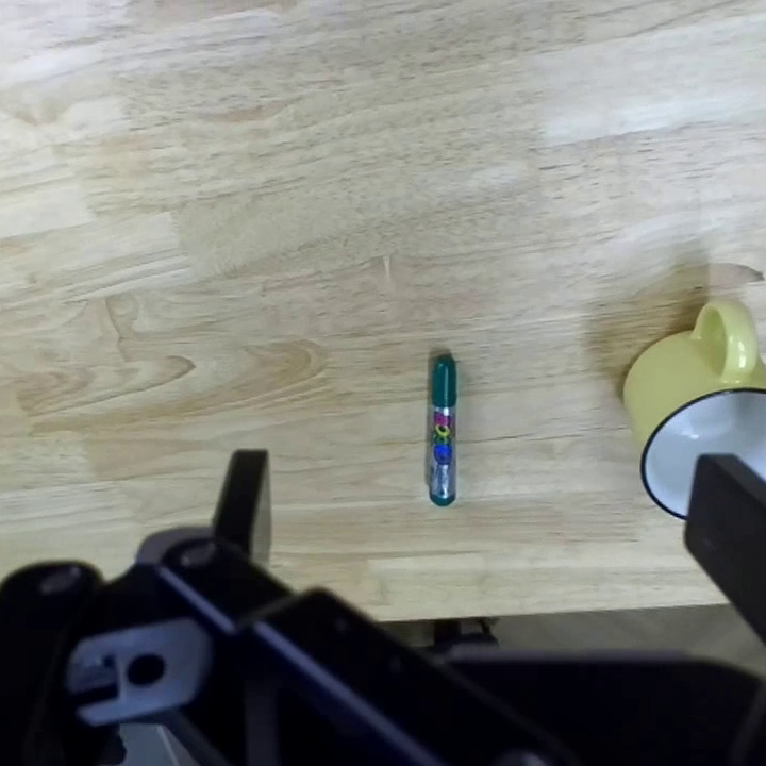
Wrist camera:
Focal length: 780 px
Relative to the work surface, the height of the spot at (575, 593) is 0.0 inches.
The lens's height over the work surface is 18.4 inches.
